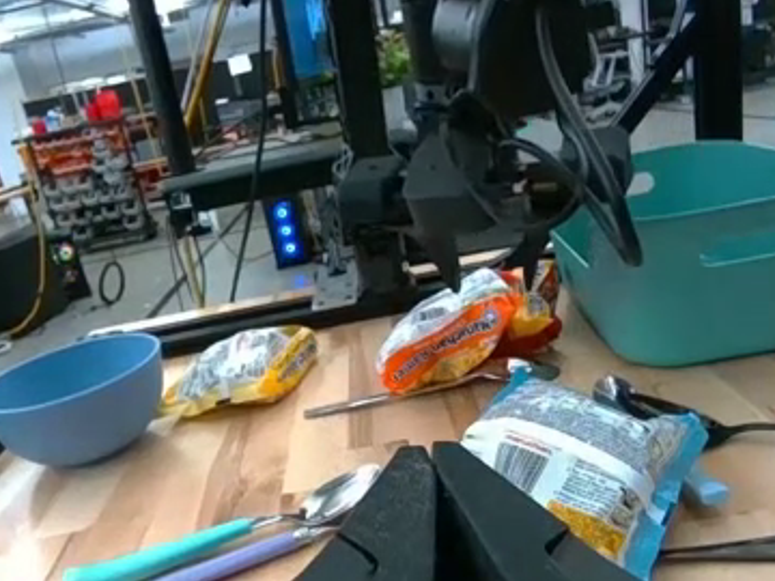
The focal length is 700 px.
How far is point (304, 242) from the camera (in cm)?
371.1
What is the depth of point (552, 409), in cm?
35.6
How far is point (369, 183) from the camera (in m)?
0.679
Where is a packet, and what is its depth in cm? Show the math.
Position in the image: (248, 369)
Edge pixels: (176, 381), (316, 355)
Apparent size = √((316 − 176)² + (381 − 355)²) = 142 px
Physical size ≈ 12.4 cm
Distance = focal length × physical size / apparent size = 700 × 12.4 / 142 = 61.1 cm
